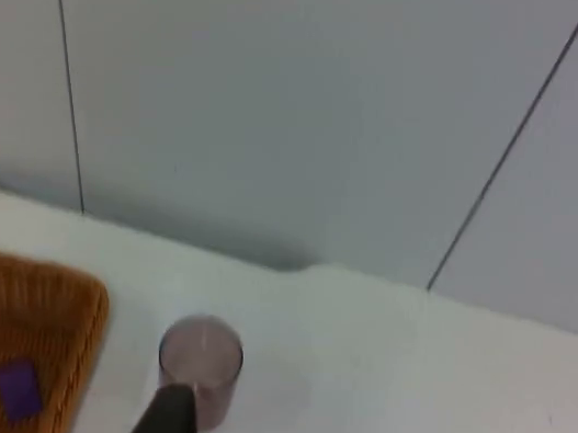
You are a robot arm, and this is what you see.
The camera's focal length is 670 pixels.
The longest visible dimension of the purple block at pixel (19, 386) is 2 in.
